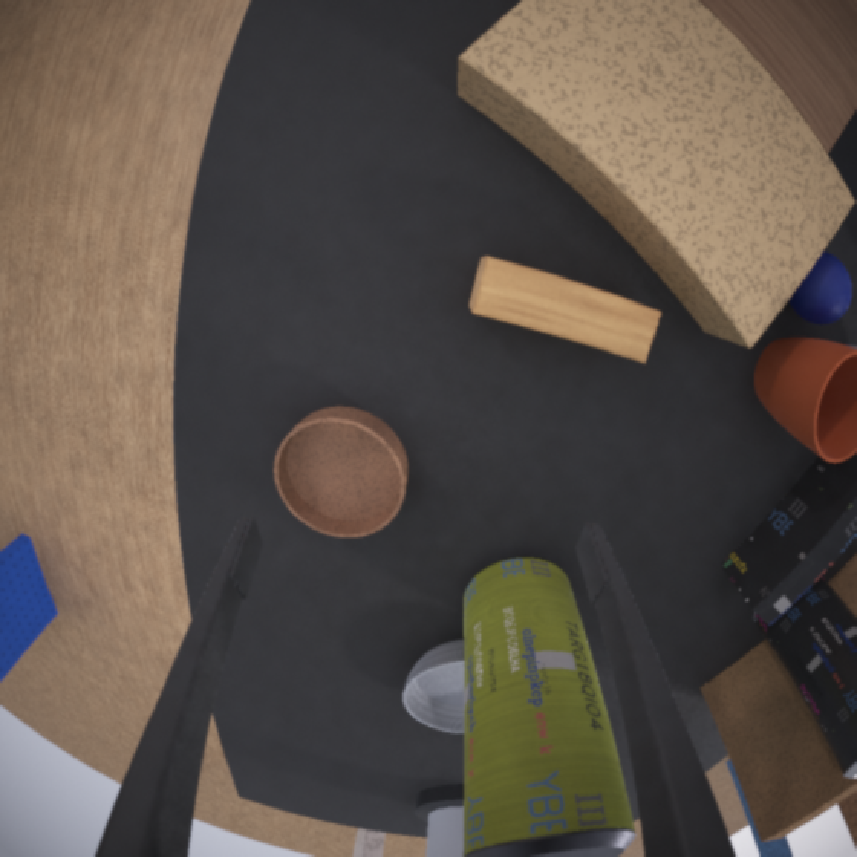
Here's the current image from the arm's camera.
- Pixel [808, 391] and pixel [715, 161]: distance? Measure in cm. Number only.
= 8.7
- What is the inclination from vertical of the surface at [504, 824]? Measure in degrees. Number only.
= 0
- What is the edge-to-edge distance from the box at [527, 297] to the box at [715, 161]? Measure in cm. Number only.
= 1.6
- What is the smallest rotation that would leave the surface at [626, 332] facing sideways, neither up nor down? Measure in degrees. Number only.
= 90
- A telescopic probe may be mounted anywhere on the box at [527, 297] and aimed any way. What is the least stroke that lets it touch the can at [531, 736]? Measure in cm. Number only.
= 9.9
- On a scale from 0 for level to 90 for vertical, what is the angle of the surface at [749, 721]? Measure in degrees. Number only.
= 90
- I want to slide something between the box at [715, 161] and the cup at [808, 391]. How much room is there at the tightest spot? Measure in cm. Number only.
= 2.5
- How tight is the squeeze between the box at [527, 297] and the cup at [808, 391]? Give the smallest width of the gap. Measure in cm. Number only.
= 6.6
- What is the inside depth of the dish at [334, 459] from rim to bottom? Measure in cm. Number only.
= 1.1
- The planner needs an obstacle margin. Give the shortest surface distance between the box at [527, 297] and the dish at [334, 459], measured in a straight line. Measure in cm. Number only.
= 5.7
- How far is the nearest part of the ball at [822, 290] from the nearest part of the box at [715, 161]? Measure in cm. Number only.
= 0.6
